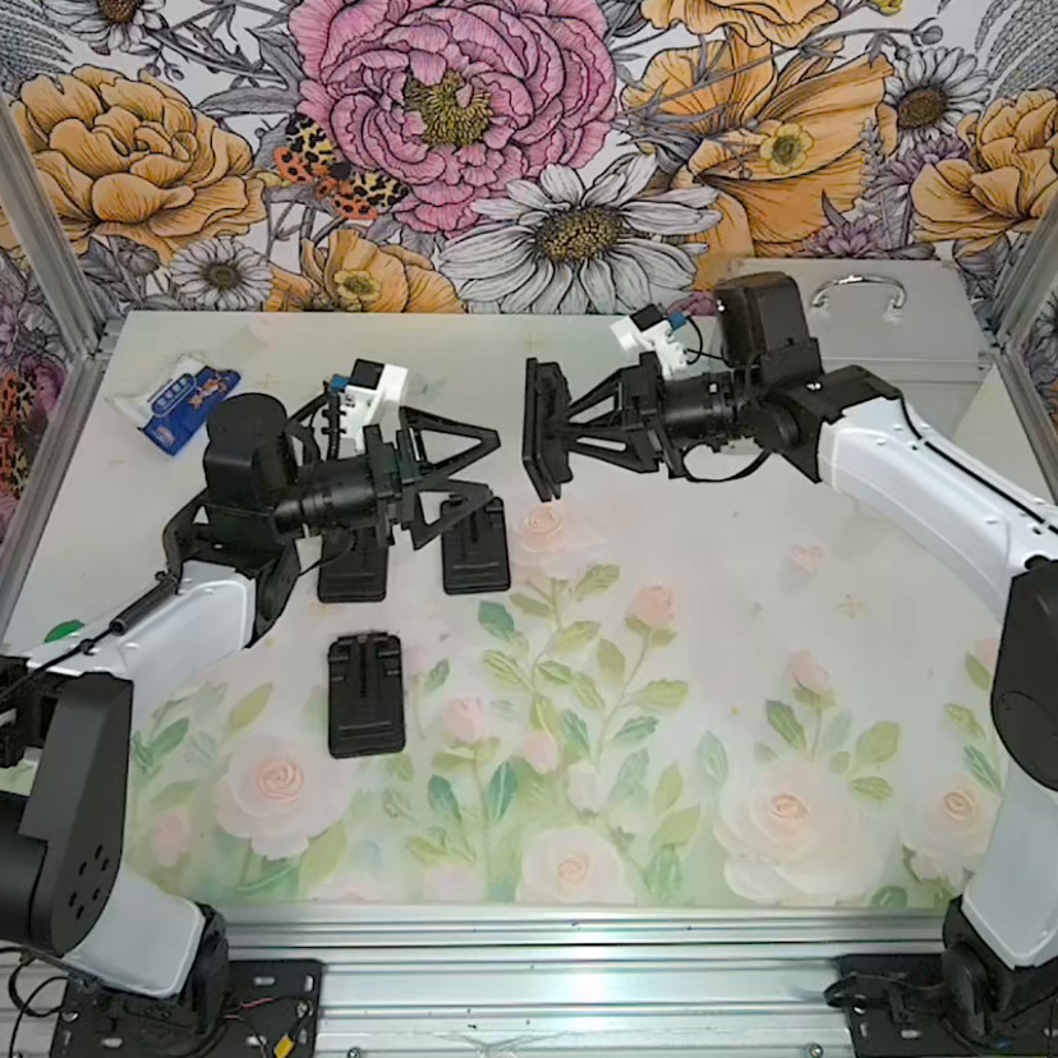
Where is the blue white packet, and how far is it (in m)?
(178, 417), 1.123 m
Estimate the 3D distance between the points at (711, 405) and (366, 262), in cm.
58.8
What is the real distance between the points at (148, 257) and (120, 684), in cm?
82.3
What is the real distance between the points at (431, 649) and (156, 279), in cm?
61.2
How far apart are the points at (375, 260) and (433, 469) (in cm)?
55.3
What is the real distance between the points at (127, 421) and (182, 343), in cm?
15.8
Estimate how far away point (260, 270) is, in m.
1.219
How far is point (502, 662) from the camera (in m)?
0.947
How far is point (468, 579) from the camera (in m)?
0.998
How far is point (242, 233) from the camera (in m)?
1.175
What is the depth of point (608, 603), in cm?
99.9
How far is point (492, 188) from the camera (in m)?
1.122
